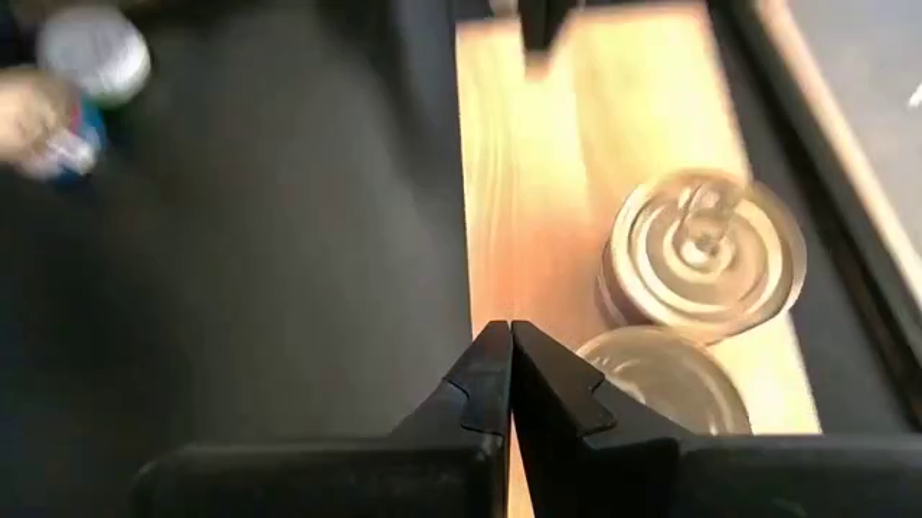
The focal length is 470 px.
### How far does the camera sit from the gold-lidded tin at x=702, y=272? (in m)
The depth is 0.219 m.

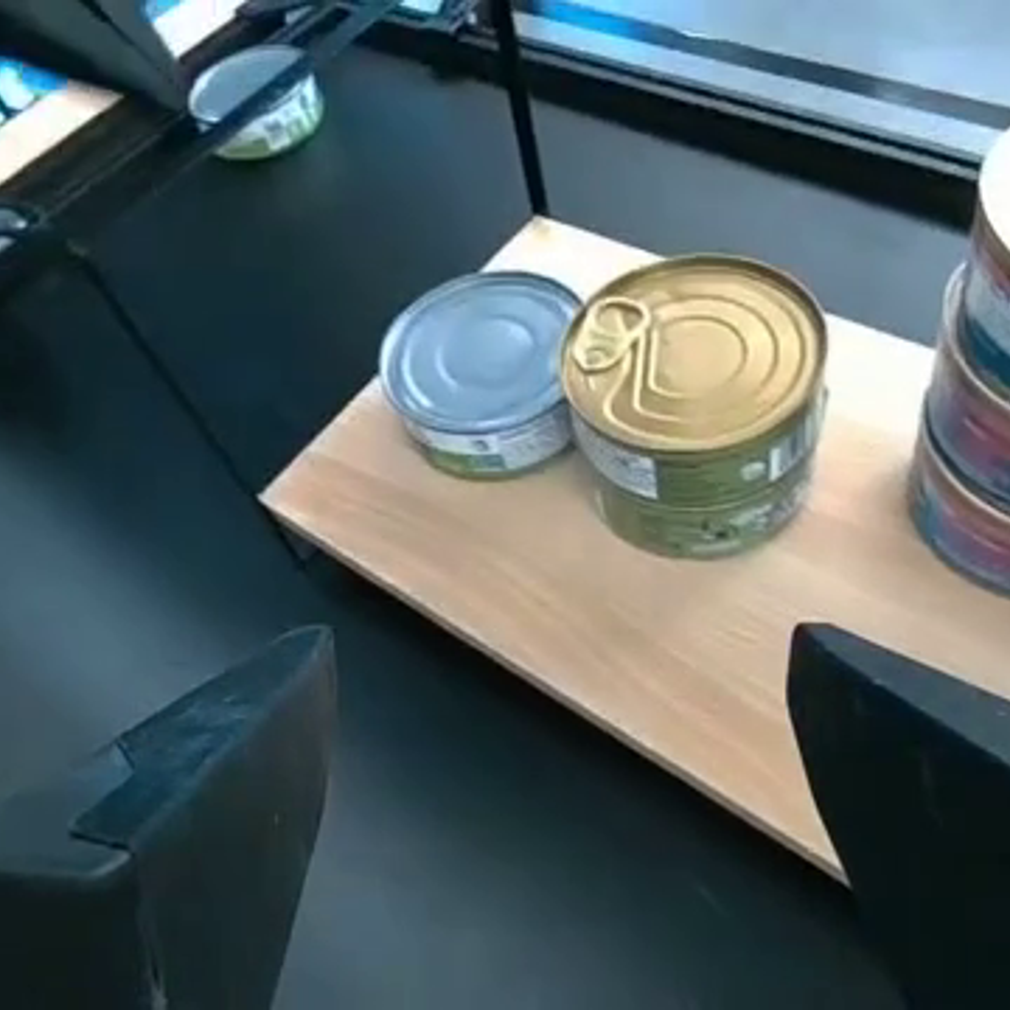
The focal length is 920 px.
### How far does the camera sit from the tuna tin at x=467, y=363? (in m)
The depth is 0.355 m.

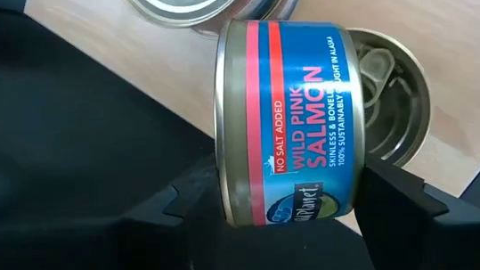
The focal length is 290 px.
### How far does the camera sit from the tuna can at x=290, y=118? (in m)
The depth is 0.082 m.

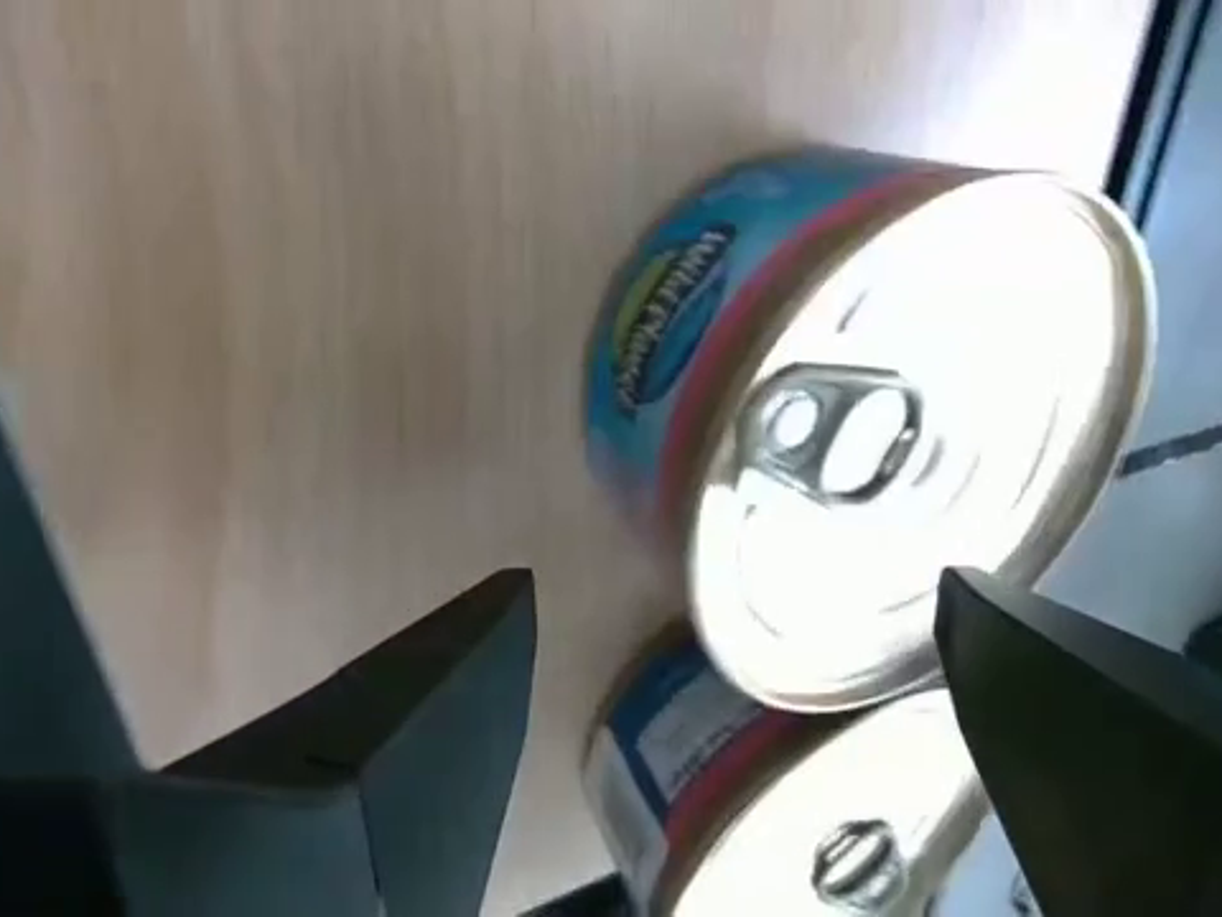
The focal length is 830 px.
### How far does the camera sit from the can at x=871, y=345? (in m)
The depth is 0.114 m.

